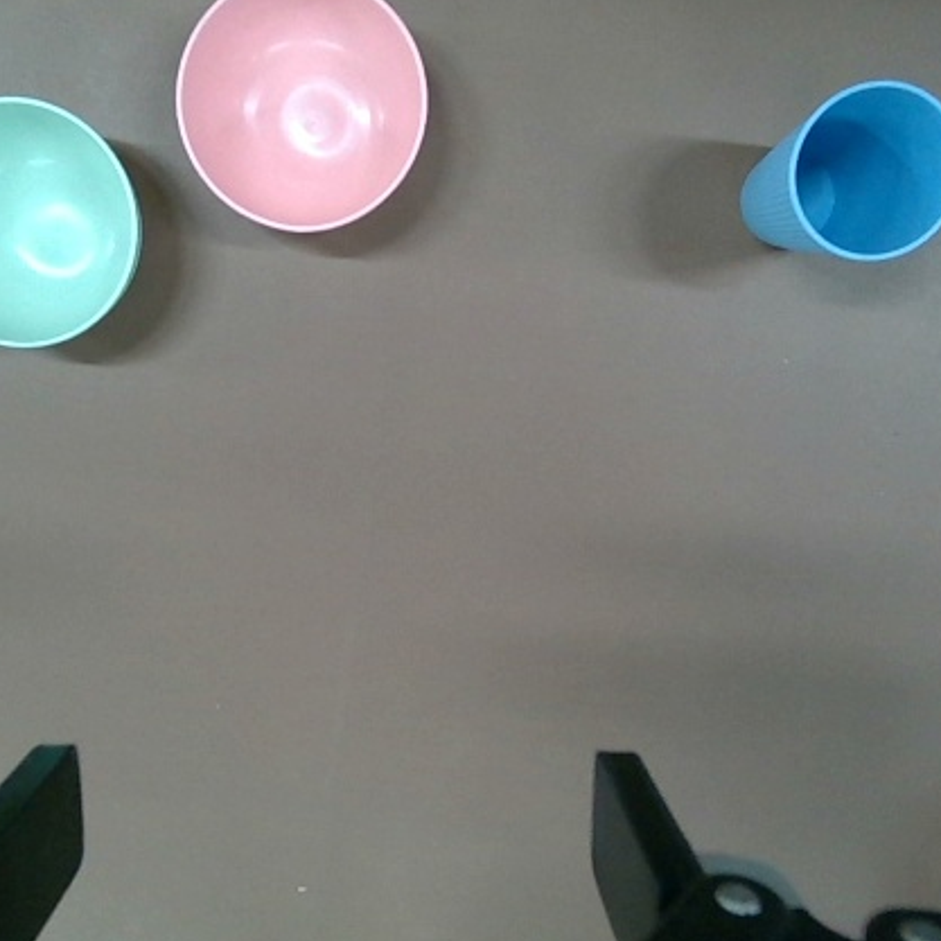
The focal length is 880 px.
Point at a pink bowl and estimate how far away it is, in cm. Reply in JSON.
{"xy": [298, 82], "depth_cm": 50.5}
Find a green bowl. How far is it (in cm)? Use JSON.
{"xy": [19, 222], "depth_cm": 52.5}
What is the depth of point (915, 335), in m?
0.528
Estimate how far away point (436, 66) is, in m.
0.512
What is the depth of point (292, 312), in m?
0.538
